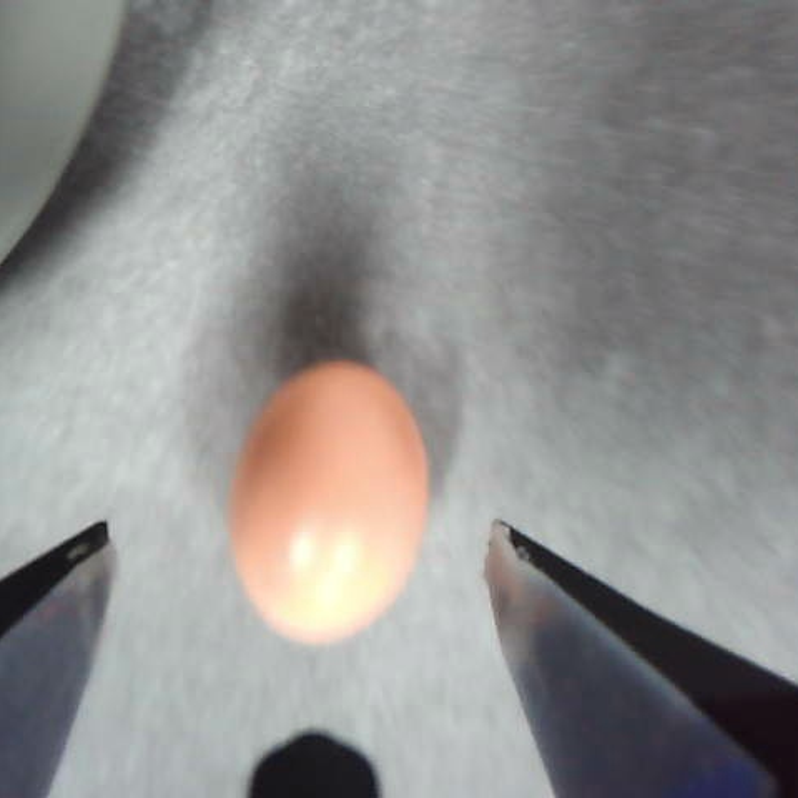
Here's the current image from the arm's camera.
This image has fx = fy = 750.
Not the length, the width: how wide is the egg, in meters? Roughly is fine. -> 0.04
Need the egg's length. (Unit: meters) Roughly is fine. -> 0.06
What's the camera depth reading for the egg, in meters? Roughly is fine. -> 0.15
